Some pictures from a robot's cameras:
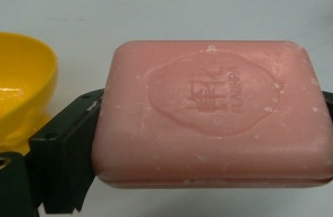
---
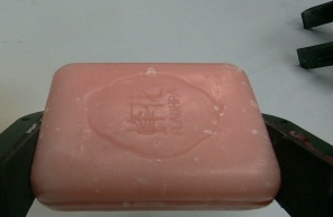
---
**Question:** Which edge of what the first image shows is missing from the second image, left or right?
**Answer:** Left

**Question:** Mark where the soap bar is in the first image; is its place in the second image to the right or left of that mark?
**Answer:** Left

